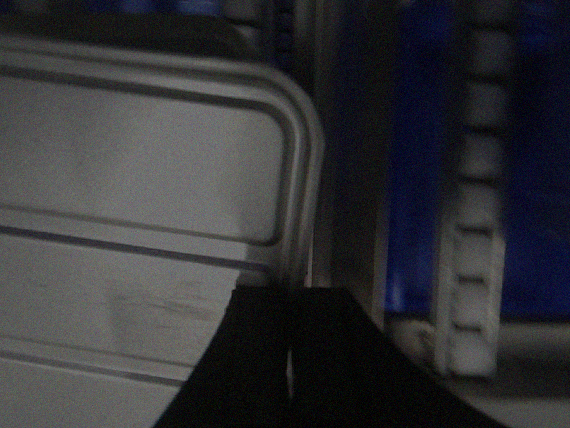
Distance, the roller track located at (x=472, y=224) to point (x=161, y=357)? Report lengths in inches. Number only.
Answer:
9.9
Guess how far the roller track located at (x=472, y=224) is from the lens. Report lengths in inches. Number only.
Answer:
12.4
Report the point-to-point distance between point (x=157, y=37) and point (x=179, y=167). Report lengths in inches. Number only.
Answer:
3.4
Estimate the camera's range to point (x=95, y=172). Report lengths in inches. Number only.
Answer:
4.7
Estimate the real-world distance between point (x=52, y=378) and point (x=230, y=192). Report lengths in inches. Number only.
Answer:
3.4
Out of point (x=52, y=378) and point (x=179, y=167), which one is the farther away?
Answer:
point (x=52, y=378)
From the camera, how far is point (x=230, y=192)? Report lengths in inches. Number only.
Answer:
4.6
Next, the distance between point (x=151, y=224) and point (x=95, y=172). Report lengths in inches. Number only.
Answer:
0.8
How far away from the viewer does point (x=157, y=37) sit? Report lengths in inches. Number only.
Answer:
7.0
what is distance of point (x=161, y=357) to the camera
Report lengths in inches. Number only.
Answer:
5.3
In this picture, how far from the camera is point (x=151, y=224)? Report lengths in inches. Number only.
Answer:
4.8
